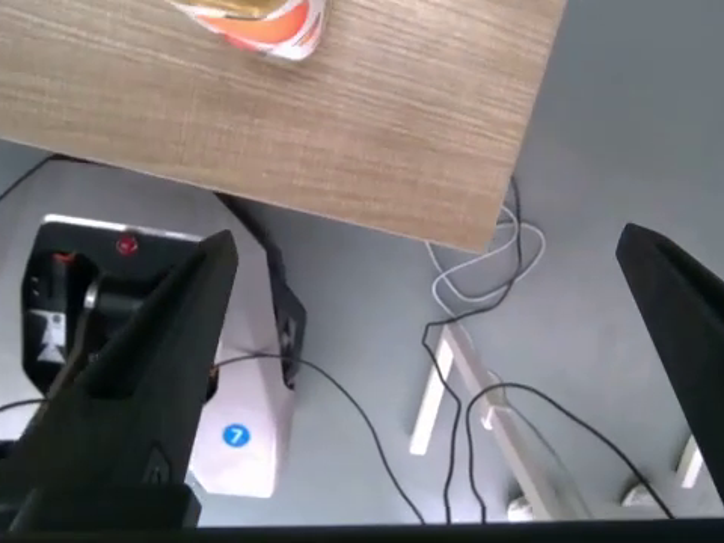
the point at column 435, row 207 observed depth ... 11.9 in
greater camera distance (the point at column 403, row 435, the point at column 130, row 236) ... the point at column 403, row 435
d_depth(the floor at column 492, row 287, the point at column 285, row 189) ... 32.4 in
depth to the point at column 454, row 442 ... 48.3 in
Euclidean the point at column 130, row 236–the floor at column 492, row 287 ... 29.3 in
distance from camera to the point at column 684, row 80 ... 39.7 in
real distance the point at column 451, row 156 to the point at column 684, row 80 ... 39.9 in
the point at column 451, row 156 distance from lens ... 11.6 in
